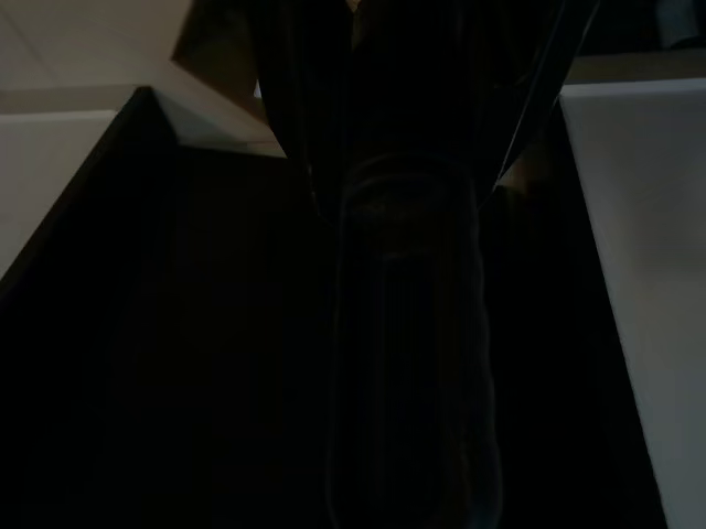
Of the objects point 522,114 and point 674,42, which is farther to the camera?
point 674,42

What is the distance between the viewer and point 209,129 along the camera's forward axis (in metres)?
0.899

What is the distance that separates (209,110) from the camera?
861 millimetres

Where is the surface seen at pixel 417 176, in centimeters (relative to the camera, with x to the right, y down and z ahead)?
(1.0, -1.4, 6.5)

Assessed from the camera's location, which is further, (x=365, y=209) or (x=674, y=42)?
(x=674, y=42)

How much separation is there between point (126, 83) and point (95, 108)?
0.100 meters

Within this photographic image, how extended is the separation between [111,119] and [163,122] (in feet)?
0.312

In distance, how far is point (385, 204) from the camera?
0.217 feet

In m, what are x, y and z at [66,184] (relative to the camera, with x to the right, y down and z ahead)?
(-0.534, -0.166, 0.803)

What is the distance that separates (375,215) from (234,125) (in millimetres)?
899

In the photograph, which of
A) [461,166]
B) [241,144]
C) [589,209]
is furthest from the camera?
[241,144]

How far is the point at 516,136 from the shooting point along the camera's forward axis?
74 mm

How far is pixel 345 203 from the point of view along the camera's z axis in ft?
0.229

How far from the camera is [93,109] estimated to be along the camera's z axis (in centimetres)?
88.8

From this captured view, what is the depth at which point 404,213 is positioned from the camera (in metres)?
0.065

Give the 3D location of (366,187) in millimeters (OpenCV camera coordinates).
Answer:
(2, -13, 68)

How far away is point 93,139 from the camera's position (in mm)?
843

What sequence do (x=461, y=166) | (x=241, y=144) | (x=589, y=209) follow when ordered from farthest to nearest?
(x=241, y=144), (x=589, y=209), (x=461, y=166)

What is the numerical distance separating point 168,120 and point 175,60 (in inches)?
6.55

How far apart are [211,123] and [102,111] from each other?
226 mm

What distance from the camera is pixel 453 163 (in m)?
0.066

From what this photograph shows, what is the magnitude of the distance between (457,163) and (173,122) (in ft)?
3.174

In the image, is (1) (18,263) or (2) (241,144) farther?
(2) (241,144)
